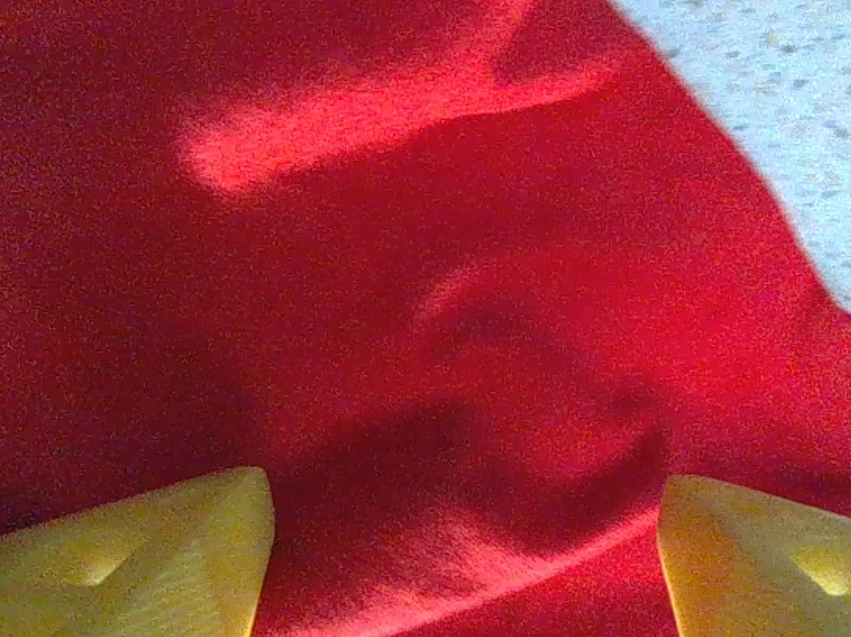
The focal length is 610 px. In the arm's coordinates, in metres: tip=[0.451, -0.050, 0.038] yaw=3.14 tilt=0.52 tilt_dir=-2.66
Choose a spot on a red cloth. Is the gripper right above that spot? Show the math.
Red cloth: pixel (342, 205)
Where the gripper would land: (440, 477)
Gap right in the image ≈ -0.012 m
Gap up in the image ≈ 0.045 m
Image right, in the arm's axes = (cos(yaw), sin(yaw)) = (cos(3.14), sin(3.14)) = (-1.000, 0.002)
Image up, in the arm's axes = (-sin(yaw), cos(yaw)) = (-0.002, -1.000)
Move = gap right × image right + gap up × image up = -0.012 × (-1.000, 0.002) + 0.045 × (-0.002, -1.000) = (0.012, -0.045) m
New position = tip + move = (0.451, -0.050) + (0.012, -0.045) = (0.463, -0.095) m
Distance to move = √(0.012² + (-0.045)²) = 0.047 m
Lined up (within 0.02 m)? 0.047 ≥ 0.02, so no
